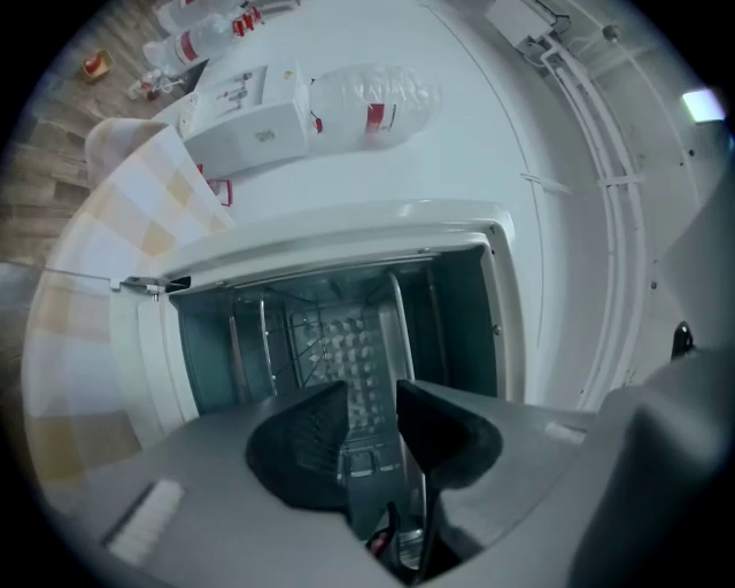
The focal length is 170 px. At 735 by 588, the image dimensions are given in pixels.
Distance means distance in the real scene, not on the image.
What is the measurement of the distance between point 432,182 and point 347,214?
0.78 meters

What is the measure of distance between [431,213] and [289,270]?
8.4 cm

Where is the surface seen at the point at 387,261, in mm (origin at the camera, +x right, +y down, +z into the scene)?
(13, -23, 114)

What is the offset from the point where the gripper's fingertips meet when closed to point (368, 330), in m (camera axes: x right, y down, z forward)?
(-0.009, 0.012, 0.213)

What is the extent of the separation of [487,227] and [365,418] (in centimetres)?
37.7

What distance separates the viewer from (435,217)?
0.09 metres

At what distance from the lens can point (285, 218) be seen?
7.9 centimetres

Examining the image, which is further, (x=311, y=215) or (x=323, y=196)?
(x=323, y=196)

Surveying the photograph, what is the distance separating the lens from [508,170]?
2.278 ft

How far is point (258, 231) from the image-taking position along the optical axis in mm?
77

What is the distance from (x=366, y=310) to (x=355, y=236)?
0.808 ft

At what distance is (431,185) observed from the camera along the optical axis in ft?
2.13

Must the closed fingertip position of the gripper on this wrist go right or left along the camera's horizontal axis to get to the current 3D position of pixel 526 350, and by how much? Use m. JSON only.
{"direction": "right", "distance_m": 0.091}

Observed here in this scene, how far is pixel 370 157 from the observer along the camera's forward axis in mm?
599

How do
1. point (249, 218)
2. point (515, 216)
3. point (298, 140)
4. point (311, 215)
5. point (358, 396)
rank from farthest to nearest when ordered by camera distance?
point (515, 216), point (249, 218), point (298, 140), point (358, 396), point (311, 215)

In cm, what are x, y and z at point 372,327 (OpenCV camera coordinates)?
(0.8, 6.1, 32.3)

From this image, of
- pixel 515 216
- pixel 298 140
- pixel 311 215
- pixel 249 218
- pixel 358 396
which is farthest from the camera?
pixel 515 216

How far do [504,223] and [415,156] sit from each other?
0.78 meters

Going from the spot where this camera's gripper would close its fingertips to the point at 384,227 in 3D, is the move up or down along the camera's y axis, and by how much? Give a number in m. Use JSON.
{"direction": "up", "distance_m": 0.088}

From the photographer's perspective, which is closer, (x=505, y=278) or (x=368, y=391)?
(x=505, y=278)

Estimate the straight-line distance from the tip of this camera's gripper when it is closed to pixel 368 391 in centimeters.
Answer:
24.9

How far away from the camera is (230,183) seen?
48.3cm

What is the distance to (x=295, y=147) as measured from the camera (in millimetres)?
506

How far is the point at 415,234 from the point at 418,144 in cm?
86.1

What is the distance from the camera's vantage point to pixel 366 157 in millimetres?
597

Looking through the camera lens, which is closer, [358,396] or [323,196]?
[358,396]

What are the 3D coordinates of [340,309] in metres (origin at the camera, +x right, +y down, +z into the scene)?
(-0.052, 0.026, 0.318)
